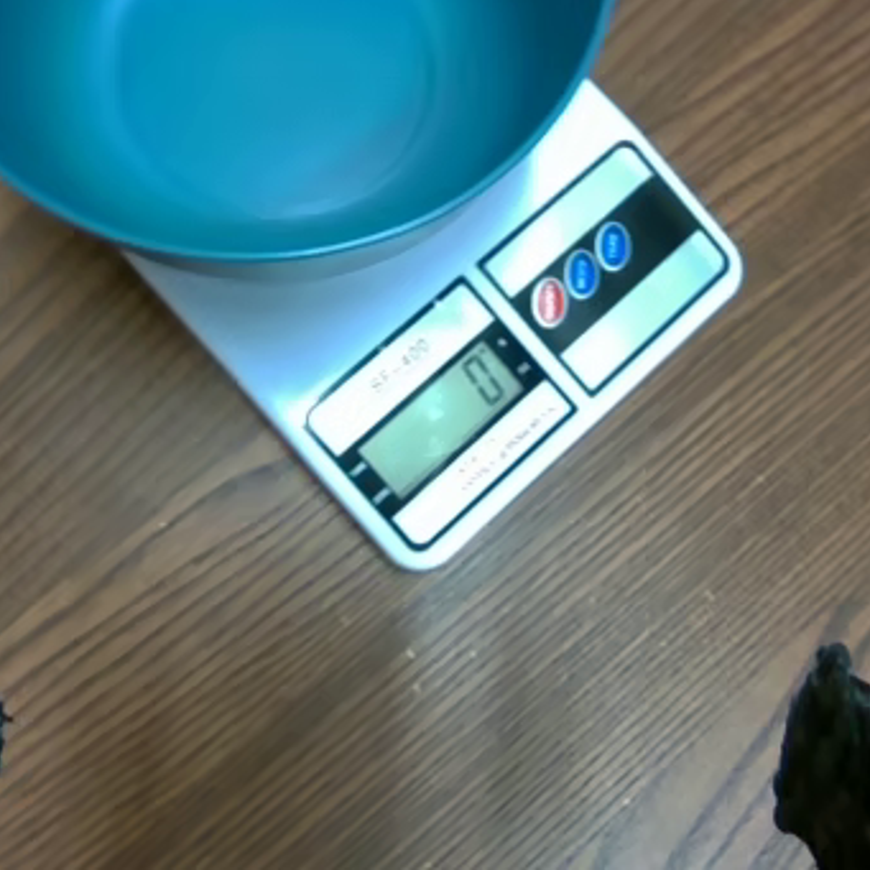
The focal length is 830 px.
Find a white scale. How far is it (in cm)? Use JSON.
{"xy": [432, 368], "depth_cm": 25.6}
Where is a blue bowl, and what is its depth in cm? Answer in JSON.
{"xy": [251, 105], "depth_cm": 24.5}
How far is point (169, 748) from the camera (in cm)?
24.9
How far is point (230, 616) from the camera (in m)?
0.257
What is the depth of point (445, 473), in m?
0.253
